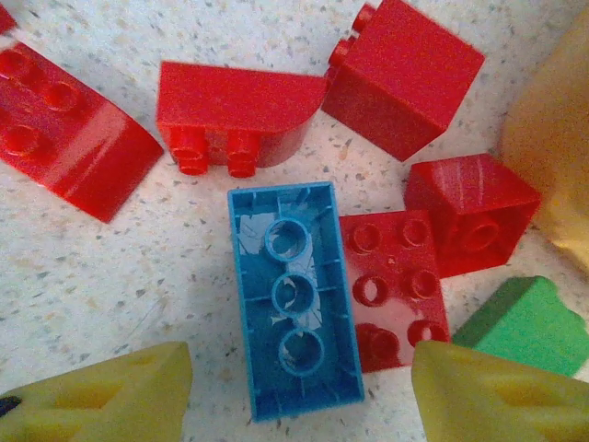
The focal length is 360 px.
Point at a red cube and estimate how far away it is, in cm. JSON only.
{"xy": [474, 212], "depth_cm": 10.9}
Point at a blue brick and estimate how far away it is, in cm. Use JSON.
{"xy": [294, 295], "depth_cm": 10.9}
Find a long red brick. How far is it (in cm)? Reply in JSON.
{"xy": [64, 129], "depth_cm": 10.2}
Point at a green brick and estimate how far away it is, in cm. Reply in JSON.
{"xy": [525, 322], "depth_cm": 12.1}
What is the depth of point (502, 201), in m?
0.11
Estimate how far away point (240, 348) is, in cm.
11.9
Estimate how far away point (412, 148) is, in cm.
12.7
